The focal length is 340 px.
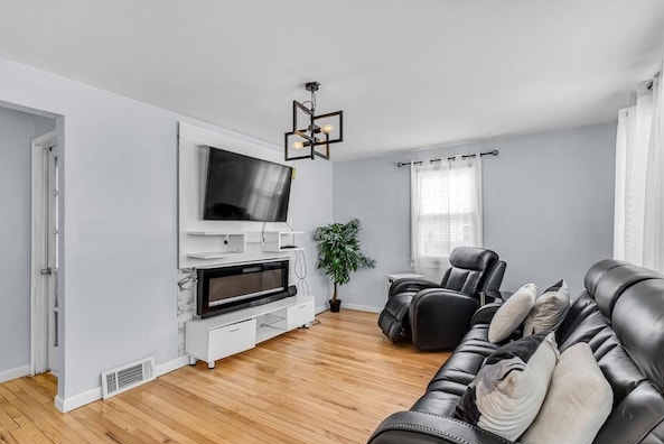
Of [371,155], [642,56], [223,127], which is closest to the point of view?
[642,56]

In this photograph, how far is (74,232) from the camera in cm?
247

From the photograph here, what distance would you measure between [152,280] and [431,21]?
2904mm

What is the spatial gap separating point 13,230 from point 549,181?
548 centimetres

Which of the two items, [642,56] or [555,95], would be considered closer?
[642,56]

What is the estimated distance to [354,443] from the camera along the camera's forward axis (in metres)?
2.02

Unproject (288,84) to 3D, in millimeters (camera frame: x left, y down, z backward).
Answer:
(337, -1058, -2602)

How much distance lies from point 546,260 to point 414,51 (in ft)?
10.4

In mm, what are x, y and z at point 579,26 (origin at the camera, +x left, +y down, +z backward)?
(-1378, -1088, -1886)

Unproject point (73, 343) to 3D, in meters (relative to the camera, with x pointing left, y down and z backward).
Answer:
(1.89, 0.89, -2.46)

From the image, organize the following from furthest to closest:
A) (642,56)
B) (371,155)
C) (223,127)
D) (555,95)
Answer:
(371,155) > (223,127) > (555,95) > (642,56)

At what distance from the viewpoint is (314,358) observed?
3.34 meters

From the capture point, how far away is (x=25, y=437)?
208cm

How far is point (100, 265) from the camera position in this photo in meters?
2.62

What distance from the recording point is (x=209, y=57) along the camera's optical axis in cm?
220

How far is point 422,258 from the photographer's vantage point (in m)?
4.77

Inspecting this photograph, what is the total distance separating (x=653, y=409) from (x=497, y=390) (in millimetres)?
379

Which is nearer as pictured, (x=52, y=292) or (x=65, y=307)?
(x=65, y=307)

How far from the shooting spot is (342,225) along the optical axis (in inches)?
203

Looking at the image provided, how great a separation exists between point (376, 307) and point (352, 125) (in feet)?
9.44

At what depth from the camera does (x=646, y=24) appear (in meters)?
1.87

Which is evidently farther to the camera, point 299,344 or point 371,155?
point 371,155

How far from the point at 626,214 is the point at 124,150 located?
414cm
